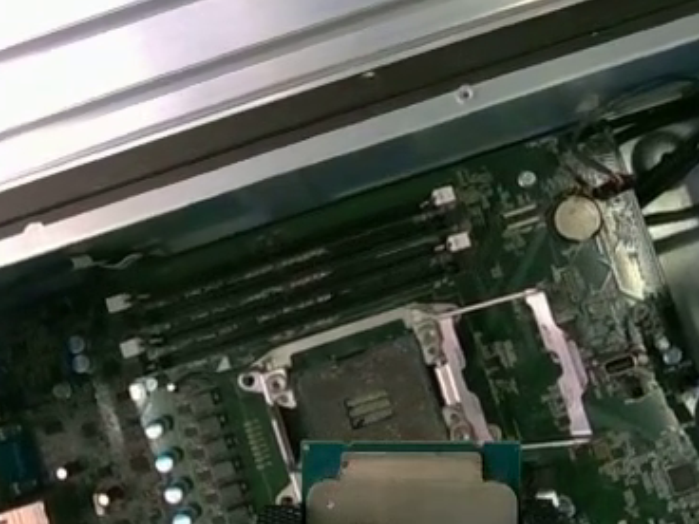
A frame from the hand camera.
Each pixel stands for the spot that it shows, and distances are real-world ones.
> Any idea how far the point at (230, 388) is from the point at (333, 149)? Round it.
About 18 cm.
> Distance of the point at (561, 242) from the lens? Round it.
I'd estimate 33 cm.
> Looking from the camera, how much further away is the point at (323, 67) than the point at (333, 149)? Round it.
The point at (323, 67) is 17 cm farther back.
> Determine whether the point at (137, 393) is positioned at a distance of less than 70 cm from the camera. True or false?
true
